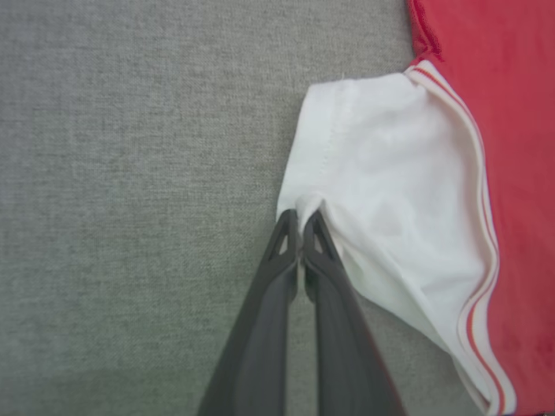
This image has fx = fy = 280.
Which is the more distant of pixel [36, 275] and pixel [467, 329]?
pixel [467, 329]
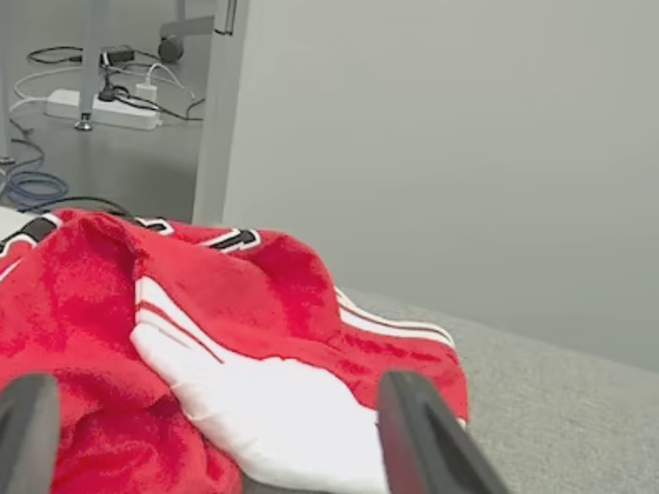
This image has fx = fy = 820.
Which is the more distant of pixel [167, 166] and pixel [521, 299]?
pixel [167, 166]
